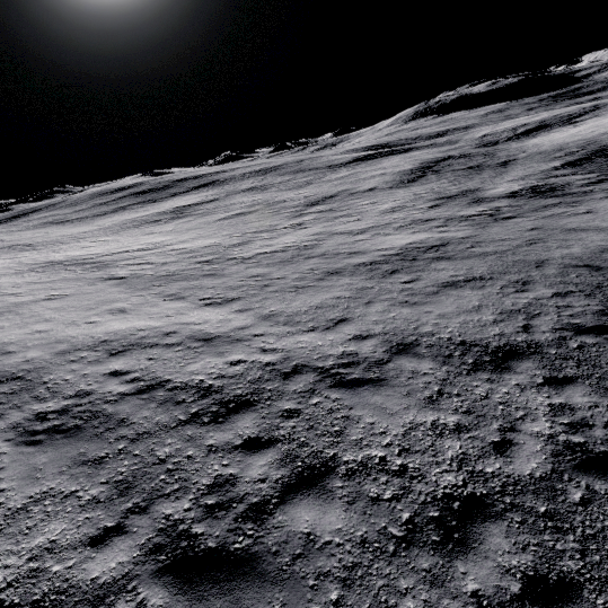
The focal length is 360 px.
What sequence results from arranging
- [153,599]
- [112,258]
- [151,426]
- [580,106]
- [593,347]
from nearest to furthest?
[153,599] < [151,426] < [593,347] < [112,258] < [580,106]

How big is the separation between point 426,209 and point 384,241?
6520 millimetres

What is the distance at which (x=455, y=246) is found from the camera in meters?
14.8

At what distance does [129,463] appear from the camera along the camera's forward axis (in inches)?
235

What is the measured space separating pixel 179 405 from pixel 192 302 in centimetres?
585

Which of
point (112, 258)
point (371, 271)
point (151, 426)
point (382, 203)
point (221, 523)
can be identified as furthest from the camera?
point (382, 203)

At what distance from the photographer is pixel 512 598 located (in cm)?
405

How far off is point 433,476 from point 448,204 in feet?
64.2

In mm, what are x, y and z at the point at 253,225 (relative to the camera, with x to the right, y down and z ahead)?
(-3721, -5807, 26129)

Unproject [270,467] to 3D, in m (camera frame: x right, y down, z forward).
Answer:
(-0.54, 2.56, 5.78)

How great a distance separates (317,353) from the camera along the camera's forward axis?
8717 mm

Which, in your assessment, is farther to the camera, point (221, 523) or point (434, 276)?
point (434, 276)

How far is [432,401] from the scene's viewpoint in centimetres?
691

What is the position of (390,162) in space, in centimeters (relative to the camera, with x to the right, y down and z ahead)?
(1088, -1777, 4477)

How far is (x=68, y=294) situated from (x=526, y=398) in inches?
606

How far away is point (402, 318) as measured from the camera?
9959 millimetres

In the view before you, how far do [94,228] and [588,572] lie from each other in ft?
160

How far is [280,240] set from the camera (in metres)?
20.0

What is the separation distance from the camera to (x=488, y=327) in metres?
9.02

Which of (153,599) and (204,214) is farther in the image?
(204,214)

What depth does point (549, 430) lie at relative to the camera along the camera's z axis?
19.8 ft

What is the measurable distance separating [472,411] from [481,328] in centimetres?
309
